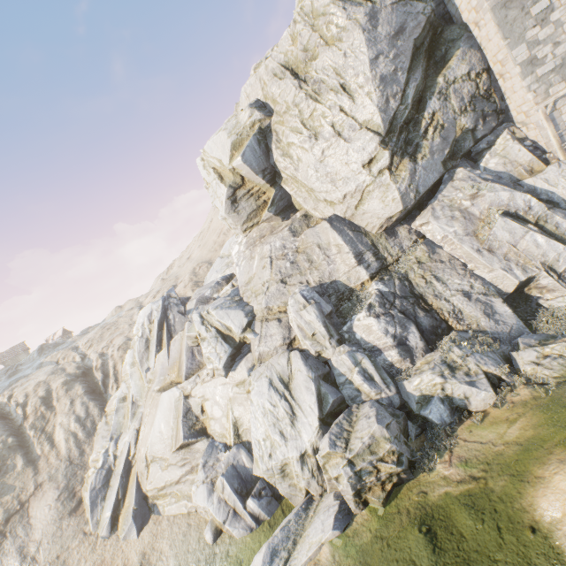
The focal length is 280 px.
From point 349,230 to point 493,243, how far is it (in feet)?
25.1

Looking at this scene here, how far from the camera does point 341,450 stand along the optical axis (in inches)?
438

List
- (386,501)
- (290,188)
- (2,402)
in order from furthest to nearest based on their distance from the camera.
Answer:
(2,402)
(290,188)
(386,501)

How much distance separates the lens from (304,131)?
18109 mm

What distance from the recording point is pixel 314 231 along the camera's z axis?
19.4 meters

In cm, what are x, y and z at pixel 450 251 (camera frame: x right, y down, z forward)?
(942, -177, 1591)

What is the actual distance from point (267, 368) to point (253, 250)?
32.1 ft

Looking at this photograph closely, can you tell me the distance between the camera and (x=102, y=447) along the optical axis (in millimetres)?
22703

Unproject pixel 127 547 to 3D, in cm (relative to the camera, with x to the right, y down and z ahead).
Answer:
(-865, 1476, 1577)

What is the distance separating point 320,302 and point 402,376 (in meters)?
5.62

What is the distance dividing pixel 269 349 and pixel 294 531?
28.0 feet

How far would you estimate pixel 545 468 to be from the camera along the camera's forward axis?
7.88 m

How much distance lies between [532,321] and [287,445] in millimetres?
13114

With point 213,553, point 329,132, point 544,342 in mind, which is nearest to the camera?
point 544,342

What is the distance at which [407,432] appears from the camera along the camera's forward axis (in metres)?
12.5

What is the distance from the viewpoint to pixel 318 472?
1259cm

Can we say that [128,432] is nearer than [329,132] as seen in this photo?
No

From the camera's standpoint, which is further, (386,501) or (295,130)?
(295,130)

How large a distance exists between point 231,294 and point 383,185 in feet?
43.9

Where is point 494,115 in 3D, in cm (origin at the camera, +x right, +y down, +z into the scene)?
(1224, -969, 1636)

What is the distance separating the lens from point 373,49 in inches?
601

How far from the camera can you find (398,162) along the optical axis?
16.2m
